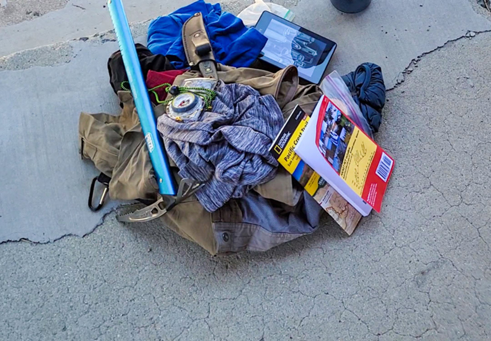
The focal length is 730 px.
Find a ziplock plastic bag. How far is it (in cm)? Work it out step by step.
Pixel: (344, 100)
Endpoints: (326, 75), (373, 138)
Size in pixels = √((373 − 326)² + (138 − 75)²) = 79 px
Physical size ≈ 16.0 cm
Depth = focal length × physical size / size in pixels = 730 × 16.0 / 79 = 147.8 cm
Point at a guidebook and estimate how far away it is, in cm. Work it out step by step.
Pixel: (308, 173)
Endpoints: (282, 128), (351, 233)
Size in pixels = √((351 − 282)² + (233 − 128)²) = 126 px
Physical size ≈ 23.4 cm
Depth = focal length × physical size / size in pixels = 730 × 23.4 / 126 = 135.6 cm
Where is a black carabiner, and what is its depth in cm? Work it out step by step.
Pixel: (104, 192)
Endpoints: (93, 211), (103, 173)
Size in pixels = √((103 − 93)² + (211 − 173)²) = 39 px
Physical size ≈ 7.8 cm
Depth = focal length × physical size / size in pixels = 730 × 7.8 / 39 = 146.0 cm
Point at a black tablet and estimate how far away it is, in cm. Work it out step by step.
Pixel: (295, 47)
Endpoints: (257, 23), (326, 67)
Size in pixels = √((326 − 257)² + (67 − 23)²) = 82 px
Physical size ≈ 18.1 cm
Depth = focal length × physical size / size in pixels = 730 × 18.1 / 82 = 161.1 cm
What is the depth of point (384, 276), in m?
1.37
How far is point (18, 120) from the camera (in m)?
1.57
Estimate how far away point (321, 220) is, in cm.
142.6
